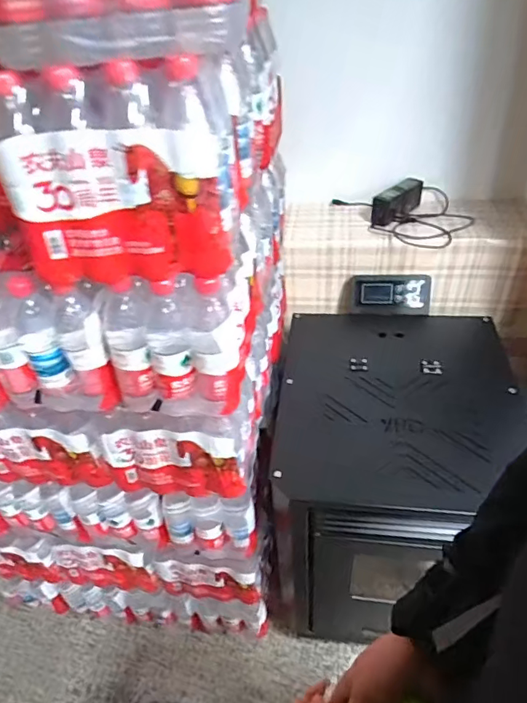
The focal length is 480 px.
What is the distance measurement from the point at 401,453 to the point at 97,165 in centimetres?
70.6

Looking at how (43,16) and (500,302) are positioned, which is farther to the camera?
(500,302)

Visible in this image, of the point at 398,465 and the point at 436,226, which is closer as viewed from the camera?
the point at 398,465

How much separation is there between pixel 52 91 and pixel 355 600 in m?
1.108

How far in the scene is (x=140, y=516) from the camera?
992 mm

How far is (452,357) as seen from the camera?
1301 millimetres

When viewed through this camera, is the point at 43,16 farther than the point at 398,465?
No

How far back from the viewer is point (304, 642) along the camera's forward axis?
1.305m

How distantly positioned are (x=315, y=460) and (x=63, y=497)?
0.540 metres

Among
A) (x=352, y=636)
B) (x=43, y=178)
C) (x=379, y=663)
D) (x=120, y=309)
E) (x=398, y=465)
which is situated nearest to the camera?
(x=379, y=663)

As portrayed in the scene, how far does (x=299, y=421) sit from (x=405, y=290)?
0.516m

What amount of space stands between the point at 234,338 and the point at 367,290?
2.247 feet

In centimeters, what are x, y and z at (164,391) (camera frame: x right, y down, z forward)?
(-14.6, 6.0, 69.9)

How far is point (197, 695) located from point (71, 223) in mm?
1245

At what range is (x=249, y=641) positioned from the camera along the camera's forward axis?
130.5 centimetres

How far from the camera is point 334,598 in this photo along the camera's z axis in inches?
43.02

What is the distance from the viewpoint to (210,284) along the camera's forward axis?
23.67 inches

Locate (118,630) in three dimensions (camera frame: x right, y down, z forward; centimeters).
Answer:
(-42.2, 81.3, 135.5)

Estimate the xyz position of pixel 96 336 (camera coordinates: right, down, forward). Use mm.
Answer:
(-238, -21, 675)

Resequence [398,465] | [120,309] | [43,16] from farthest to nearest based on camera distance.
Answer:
[398,465] → [120,309] → [43,16]

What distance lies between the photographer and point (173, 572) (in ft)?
3.652

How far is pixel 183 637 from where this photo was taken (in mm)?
1342

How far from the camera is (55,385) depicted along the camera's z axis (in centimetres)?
71.8
